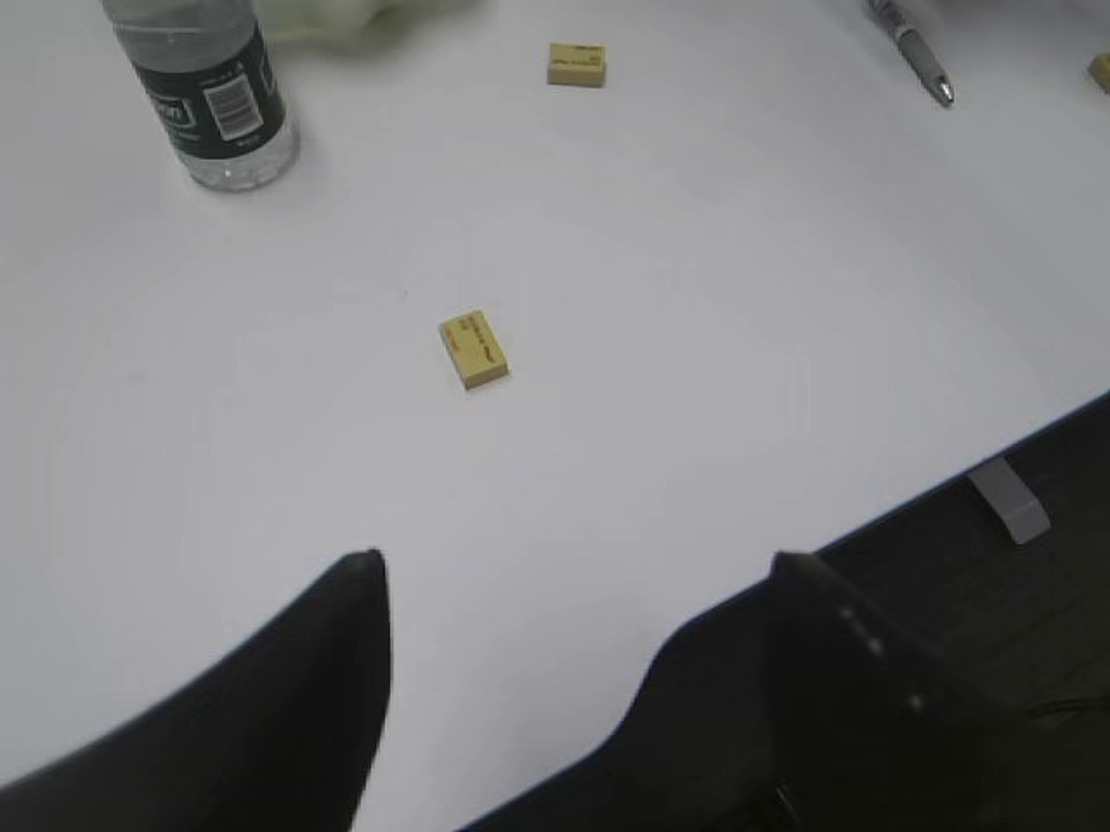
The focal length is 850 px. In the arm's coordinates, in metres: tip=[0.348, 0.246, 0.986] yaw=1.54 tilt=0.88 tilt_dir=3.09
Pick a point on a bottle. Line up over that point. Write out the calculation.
Bottle: pixel (195, 51)
Spot straight below the gripper: (544, 768)
Offset right in the image ≈ -0.158 m
Offset up in the image ≈ 0.274 m
Image right, in the arm's axes = (cos(yaw), sin(yaw)) = (cos(1.54), sin(1.54)) = (0.031, 1.000)
Image up, in the arm's axes = (-sin(yaw), cos(yaw)) = (-1.000, 0.031)
Move = offset right × image right + offset up × image up = -0.158 × (0.031, 1.000) + 0.274 × (-1.000, 0.031) = (-0.279, -0.150) m
Goal = tip + move = (0.348, 0.246) + (-0.279, -0.150) = (0.069, 0.096) m
Distance to move = √((-0.279)² + (-0.150)²) = 0.317 m
Lined up before the move (within 0.02 m)? 0.317 ≥ 0.02, so no
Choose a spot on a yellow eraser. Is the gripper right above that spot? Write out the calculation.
Yellow eraser: pixel (469, 337)
Spot straight below the gripper: (544, 768)
Offset right in the image ≈ -0.037 m
Offset up in the image ≈ 0.177 m
Image right, in the arm's axes = (cos(yaw), sin(yaw)) = (cos(1.54), sin(1.54)) = (0.031, 1.000)
Image up, in the arm's axes = (-sin(yaw), cos(yaw)) = (-1.000, 0.031)
Move = offset right × image right + offset up × image up = -0.037 × (0.031, 1.000) + 0.177 × (-1.000, 0.031) = (-0.178, -0.032) m
Goal = tip + move = (0.348, 0.246) + (-0.178, -0.032) = (0.170, 0.214) m
Distance to move = √((-0.178)² + (-0.032)²) = 0.181 m
Lined up (within 0.02 m)? 0.181 ≥ 0.02, so no
